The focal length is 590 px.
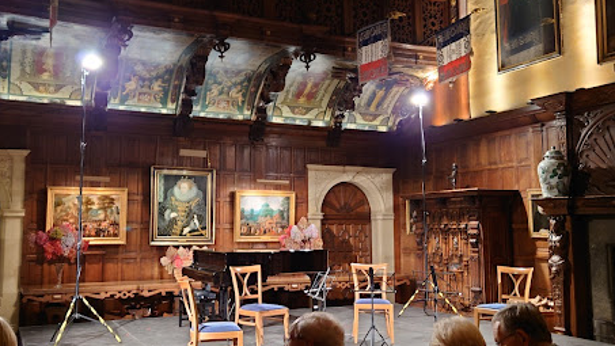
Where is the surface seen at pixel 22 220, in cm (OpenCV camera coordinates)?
(-400, 67, 819)

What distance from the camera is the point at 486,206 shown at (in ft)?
28.9

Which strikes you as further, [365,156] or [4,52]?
[365,156]

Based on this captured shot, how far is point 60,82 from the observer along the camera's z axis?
28.4 feet

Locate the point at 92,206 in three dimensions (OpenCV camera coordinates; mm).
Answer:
(-3173, 502, 8673)

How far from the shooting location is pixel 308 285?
9864mm

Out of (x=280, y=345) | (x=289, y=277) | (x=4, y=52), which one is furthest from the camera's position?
(x=289, y=277)

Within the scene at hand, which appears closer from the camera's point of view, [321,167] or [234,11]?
[234,11]

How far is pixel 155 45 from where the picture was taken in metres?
8.56

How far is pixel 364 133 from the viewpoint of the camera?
10.9 meters

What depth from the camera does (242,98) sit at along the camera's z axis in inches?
391

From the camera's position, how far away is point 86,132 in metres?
8.74

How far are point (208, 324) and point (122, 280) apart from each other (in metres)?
4.01

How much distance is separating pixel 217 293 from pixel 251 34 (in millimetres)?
3587

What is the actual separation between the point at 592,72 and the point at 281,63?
426cm

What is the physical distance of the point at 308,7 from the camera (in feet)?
28.4

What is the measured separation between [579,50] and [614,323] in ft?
11.4

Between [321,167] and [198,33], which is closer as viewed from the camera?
[198,33]

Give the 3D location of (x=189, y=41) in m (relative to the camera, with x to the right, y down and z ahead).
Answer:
(-1.70, -1.90, 8.48)

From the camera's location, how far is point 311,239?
9775mm

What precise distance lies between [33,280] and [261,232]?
354 centimetres

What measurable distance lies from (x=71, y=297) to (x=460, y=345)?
681cm

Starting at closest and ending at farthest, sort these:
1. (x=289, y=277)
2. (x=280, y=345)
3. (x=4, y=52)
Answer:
(x=280, y=345) < (x=4, y=52) < (x=289, y=277)
